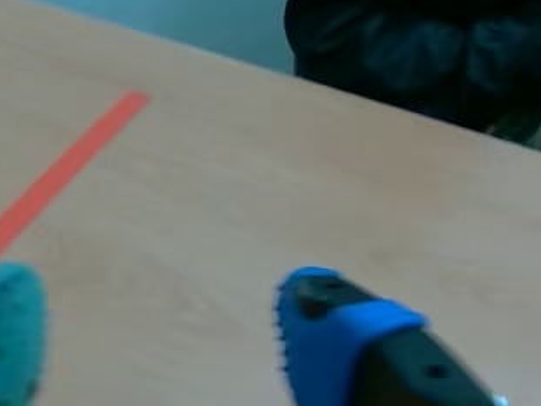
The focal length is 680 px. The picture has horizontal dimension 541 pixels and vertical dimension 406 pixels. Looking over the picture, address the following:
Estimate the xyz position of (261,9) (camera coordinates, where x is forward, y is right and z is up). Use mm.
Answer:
(1114, -16, 302)

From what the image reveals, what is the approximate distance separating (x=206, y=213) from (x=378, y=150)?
163 millimetres

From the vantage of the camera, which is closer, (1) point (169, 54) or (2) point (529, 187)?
(2) point (529, 187)

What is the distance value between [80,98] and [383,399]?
0.499 metres

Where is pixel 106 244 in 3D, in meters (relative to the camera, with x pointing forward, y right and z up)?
(0.423, -0.103, -0.027)

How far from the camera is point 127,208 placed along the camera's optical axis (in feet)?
1.484

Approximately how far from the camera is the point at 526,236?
0.497m

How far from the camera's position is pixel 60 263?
40.4 centimetres

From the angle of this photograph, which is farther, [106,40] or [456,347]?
[106,40]

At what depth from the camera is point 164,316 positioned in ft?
1.270

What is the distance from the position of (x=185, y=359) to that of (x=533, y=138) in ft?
1.663

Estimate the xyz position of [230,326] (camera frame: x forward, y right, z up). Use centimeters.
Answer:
(39.0, -2.3, -7.2)

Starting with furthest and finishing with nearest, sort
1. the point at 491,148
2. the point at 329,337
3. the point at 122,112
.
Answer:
the point at 491,148 > the point at 122,112 > the point at 329,337

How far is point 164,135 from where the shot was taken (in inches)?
20.44

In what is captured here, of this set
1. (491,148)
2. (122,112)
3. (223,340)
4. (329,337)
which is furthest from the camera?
(491,148)

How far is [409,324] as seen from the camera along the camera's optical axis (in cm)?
8.4

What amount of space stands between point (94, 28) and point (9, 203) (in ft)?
0.807

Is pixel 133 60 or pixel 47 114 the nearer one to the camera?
pixel 47 114

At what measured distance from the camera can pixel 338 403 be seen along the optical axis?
0.286 ft

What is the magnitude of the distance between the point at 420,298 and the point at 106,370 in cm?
20.0

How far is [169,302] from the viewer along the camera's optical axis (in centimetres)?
39.6

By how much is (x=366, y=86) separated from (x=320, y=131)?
23.3 cm

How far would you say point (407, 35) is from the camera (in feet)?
2.443
